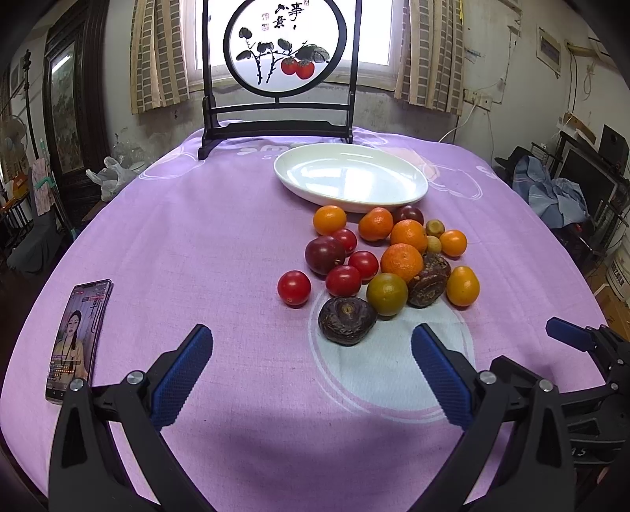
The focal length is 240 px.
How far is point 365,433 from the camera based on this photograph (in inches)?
5.34

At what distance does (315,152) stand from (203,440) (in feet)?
1.578

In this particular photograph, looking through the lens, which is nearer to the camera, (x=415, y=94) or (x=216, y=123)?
(x=216, y=123)

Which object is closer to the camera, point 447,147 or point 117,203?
point 117,203

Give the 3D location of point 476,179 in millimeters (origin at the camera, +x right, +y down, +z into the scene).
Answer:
(387, -187, 448)

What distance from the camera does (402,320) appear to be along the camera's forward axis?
20.9 centimetres

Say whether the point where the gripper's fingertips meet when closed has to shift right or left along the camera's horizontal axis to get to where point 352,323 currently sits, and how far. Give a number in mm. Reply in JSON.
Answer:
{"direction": "right", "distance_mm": 33}

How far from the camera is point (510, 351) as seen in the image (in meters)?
0.172

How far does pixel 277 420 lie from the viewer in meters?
0.144

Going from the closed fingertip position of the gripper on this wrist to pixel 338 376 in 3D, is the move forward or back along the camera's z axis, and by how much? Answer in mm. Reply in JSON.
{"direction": "forward", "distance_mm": 39}

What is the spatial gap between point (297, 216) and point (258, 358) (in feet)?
0.647

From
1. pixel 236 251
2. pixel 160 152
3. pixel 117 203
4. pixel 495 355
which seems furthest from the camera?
pixel 160 152

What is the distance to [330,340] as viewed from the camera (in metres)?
0.194

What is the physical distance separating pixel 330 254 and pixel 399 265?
2.64 inches

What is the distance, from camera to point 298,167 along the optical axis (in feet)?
1.363

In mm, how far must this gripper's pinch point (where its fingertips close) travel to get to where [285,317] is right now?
83

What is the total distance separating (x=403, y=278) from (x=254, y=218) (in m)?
0.201

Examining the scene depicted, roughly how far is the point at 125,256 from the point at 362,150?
464mm

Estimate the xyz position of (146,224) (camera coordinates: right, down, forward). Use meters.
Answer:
(-0.241, -0.052, 0.293)

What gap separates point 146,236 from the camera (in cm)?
27.6

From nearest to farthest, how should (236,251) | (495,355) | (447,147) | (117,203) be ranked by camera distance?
(495,355) → (236,251) → (117,203) → (447,147)

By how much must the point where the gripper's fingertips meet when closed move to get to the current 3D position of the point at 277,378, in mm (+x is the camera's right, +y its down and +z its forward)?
(-25, 56, 37)

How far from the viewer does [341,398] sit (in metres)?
0.157

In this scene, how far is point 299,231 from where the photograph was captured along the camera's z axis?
11.67 inches

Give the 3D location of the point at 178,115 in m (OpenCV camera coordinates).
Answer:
(-0.712, -0.771, 0.990)

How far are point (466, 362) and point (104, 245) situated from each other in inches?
16.16
